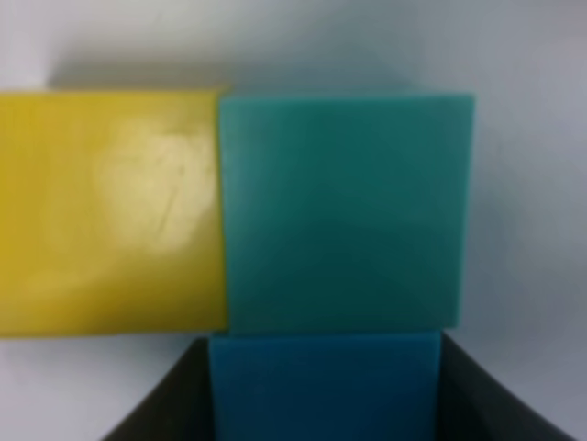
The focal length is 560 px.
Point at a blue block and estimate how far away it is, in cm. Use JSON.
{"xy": [326, 387], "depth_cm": 10.1}
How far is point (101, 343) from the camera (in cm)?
13.7
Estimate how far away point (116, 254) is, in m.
0.090
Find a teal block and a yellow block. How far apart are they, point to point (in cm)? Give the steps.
Teal block: at (344, 211), depth ≈ 9.1 cm
Yellow block: at (111, 211), depth ≈ 8.8 cm
Difference across the image ≈ 3.7 cm
Depth difference = 9.1 - 8.8 = 0.3 cm
Total distance = sqrt(difference across the image^2 + depth difference^2) = sqrt(3.7^2 + 0.3^2) = 3.7 cm
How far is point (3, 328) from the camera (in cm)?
9.1
